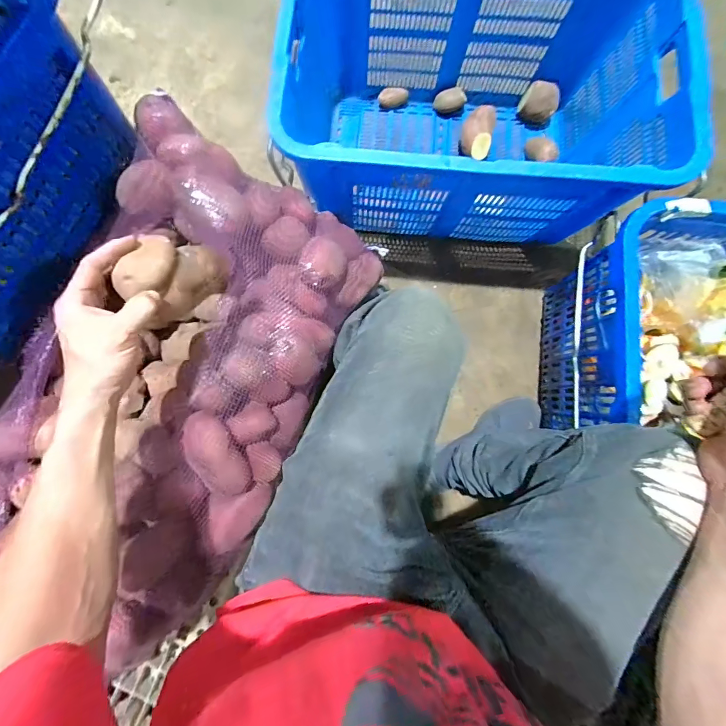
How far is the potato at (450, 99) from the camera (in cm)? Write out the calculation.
Edges: (433, 101), (467, 101)
Actual size ~ 8.8 cm
Size in pixels = 467 - 433 = 34 px
Focal length ~ 380 px
Distance from the camera = focal length * actual size / size in pixels = 380 * 8.8 / 34 = 98.4 cm
